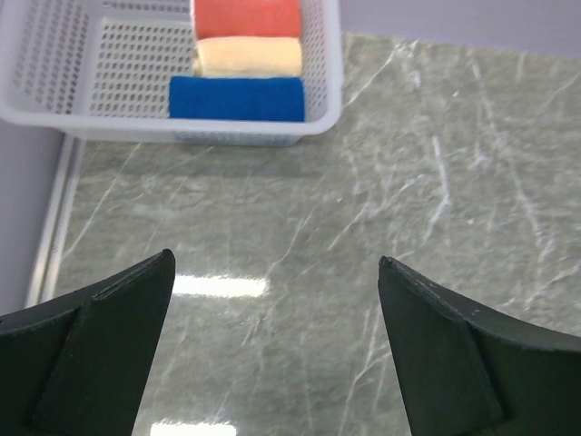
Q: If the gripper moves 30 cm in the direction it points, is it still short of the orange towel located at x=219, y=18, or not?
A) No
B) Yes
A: B)
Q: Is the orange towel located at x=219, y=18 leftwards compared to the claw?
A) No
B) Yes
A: B)
